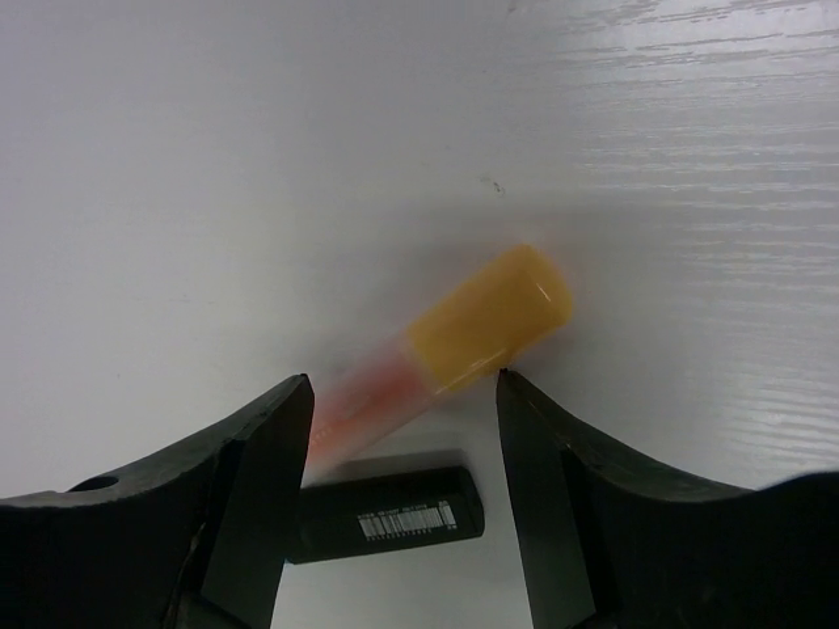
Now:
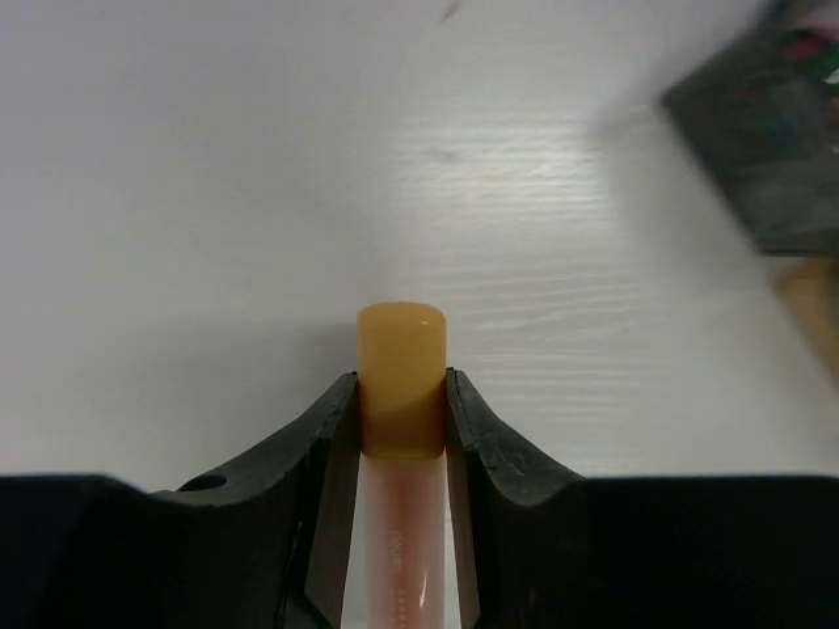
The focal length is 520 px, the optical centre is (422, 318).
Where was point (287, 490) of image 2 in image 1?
on the gripper
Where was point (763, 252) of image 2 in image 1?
out of view
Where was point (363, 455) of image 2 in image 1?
moved
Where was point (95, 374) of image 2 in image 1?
[52, 138]
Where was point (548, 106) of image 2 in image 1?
out of view
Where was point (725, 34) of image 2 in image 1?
out of view
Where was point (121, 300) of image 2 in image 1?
[56, 49]
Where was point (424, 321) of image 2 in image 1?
moved
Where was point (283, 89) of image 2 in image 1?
out of view
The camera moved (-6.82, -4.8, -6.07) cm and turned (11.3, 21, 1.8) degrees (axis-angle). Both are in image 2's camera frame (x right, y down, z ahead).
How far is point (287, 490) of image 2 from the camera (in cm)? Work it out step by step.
Same point in image 1: it moves with the camera, so can't triangulate
Depth by eye: about 7.1 cm
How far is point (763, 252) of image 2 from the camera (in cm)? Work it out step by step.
Same point in image 1: out of view, so can't triangulate
Depth by eye: about 19.1 cm
